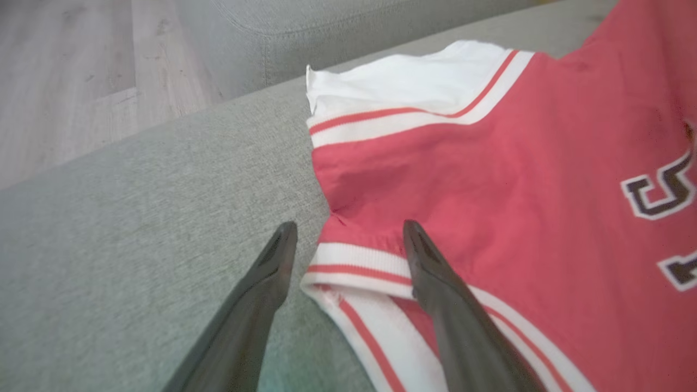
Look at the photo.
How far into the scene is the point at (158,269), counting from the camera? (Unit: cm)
11.1 cm
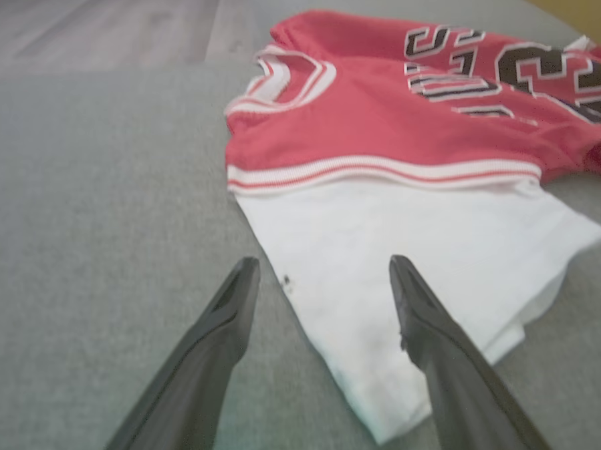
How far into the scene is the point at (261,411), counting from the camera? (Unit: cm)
10.2 cm
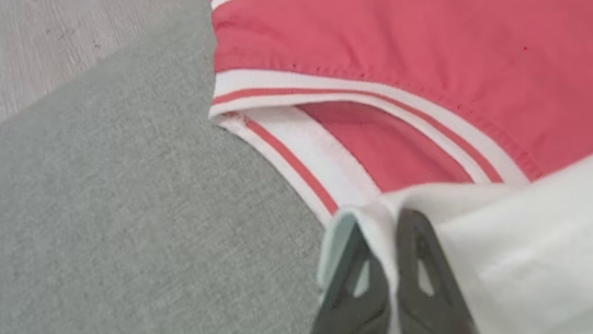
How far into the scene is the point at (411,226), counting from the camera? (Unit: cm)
9.4 cm
